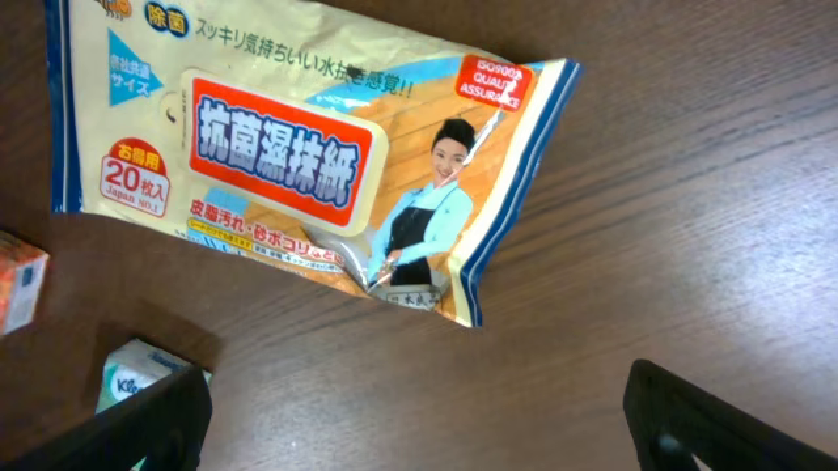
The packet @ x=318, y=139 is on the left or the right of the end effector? left
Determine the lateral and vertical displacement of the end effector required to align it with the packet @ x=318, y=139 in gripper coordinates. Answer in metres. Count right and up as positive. (-0.042, 0.030)
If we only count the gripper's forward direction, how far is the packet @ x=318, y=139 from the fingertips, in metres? 0.109
